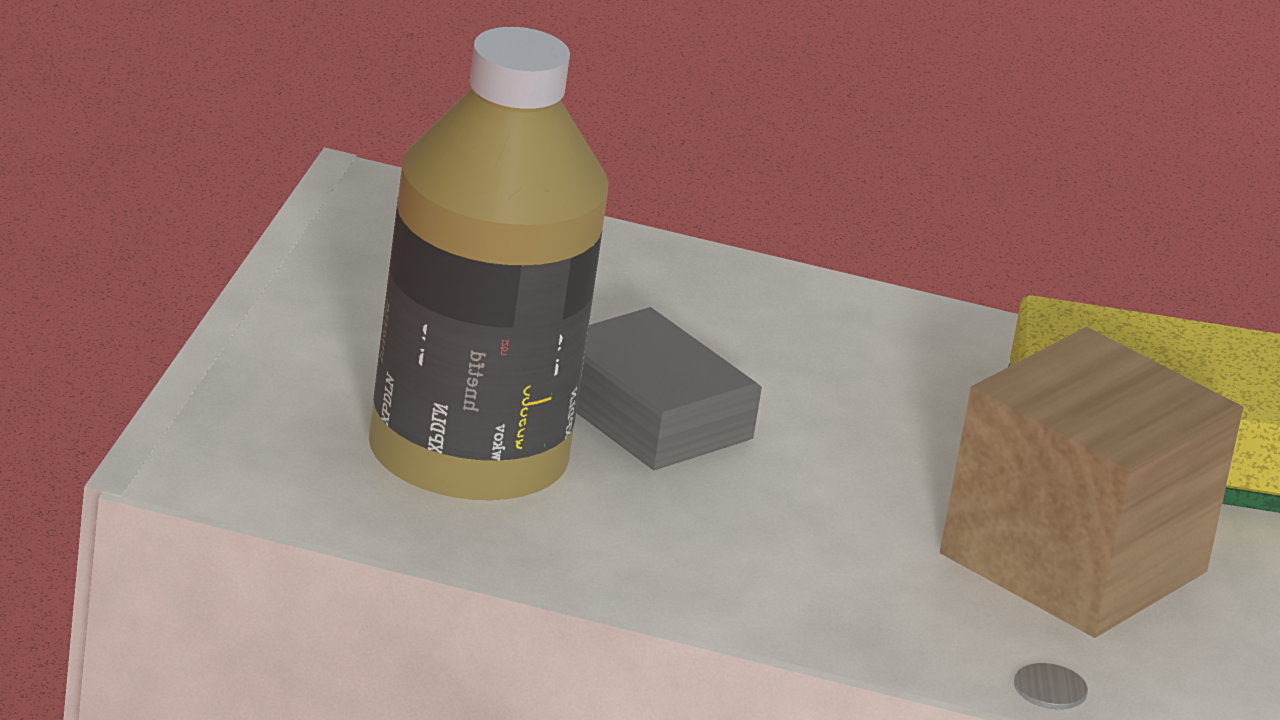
1. In the real world, how long is the bottle?
I'd put the bottle at 15 centimeters.
2. What's the block at pixel x=663, y=390's width?
Just about 6 centimeters.
3. Edge to edge, how wide is the bottle?
About 6 centimeters.
